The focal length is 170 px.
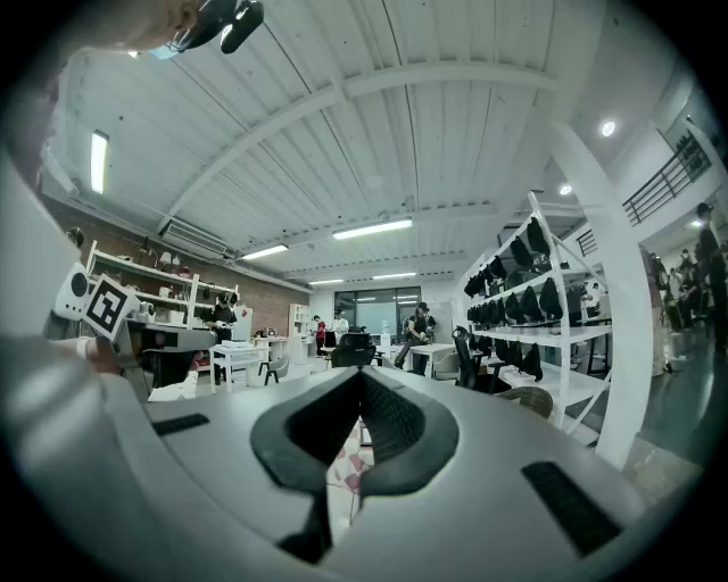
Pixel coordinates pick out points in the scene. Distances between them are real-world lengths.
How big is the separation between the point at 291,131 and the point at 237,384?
386.8 cm

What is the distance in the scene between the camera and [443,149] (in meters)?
1.438

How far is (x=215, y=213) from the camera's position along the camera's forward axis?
2236mm

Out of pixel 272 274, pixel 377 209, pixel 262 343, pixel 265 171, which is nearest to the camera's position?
pixel 265 171

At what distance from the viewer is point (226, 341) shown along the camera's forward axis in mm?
2132

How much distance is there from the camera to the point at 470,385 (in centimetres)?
150.3

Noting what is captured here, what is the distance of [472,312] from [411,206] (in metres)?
1.836

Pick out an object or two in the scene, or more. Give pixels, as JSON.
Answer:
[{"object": "checked cloth", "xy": [348, 466]}]

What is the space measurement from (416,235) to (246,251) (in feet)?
12.979

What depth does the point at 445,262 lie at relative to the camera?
4095mm

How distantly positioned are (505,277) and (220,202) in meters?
3.856

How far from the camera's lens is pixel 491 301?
1662 millimetres

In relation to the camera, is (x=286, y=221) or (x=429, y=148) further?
(x=286, y=221)

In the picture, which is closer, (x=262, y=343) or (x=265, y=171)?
(x=265, y=171)

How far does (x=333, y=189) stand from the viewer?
82.19 inches

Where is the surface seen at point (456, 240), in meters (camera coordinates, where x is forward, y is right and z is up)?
(3.399, 2.005, 0.952)

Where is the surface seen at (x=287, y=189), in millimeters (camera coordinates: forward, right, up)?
(2018, -1028, 1274)

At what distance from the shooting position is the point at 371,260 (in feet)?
15.098
